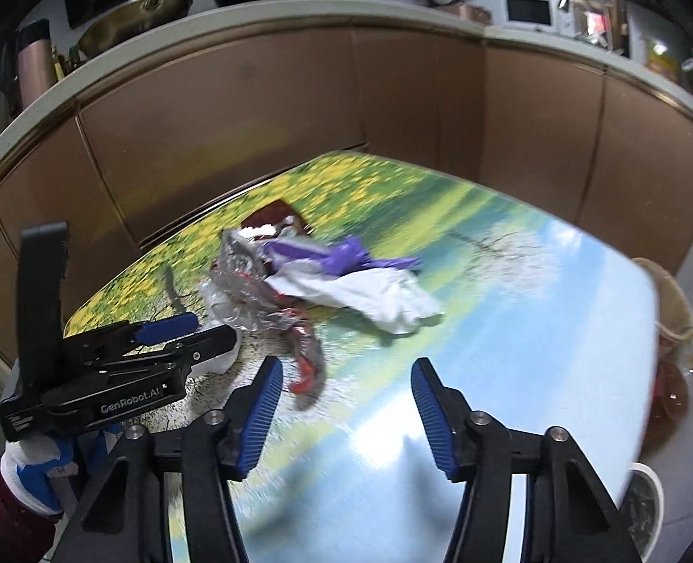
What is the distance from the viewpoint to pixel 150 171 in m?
0.39

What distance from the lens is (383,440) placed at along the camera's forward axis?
0.493ft

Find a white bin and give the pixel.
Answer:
[642,504]

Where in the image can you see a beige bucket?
(665, 290)

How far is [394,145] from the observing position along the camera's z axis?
0.70 m

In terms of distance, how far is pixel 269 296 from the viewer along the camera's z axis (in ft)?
0.65

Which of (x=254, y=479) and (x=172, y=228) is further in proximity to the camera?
(x=172, y=228)

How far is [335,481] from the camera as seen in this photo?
13.5 centimetres

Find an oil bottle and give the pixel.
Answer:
(670, 390)

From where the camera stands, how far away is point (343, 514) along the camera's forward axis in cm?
11.9

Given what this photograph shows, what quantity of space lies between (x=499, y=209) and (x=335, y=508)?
0.35 m

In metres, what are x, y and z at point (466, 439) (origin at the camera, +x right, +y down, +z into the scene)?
(0.035, 0.046, 0.068)

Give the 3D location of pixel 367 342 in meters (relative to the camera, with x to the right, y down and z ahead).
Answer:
(0.015, 0.045, 0.204)

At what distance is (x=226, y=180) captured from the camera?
0.50m

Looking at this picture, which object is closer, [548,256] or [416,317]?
[416,317]

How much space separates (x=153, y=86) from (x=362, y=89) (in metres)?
0.46

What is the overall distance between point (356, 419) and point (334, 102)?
0.61 metres

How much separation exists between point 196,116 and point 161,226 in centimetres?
22.2

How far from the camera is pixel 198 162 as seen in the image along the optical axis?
1.463 ft

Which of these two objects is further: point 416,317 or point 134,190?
point 134,190
